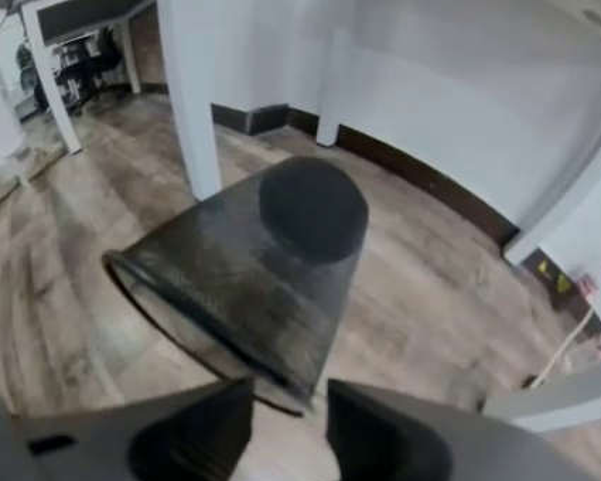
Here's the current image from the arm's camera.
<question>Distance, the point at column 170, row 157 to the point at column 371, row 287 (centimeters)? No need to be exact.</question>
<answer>73 centimeters</answer>
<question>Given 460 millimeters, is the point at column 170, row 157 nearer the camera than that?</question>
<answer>No</answer>
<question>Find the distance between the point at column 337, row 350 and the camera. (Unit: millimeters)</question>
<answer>299 millimeters</answer>
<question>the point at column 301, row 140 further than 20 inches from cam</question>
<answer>Yes</answer>
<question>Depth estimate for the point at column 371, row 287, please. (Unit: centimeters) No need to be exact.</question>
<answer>39 centimeters</answer>
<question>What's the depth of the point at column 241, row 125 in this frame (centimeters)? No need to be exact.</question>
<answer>78 centimeters</answer>
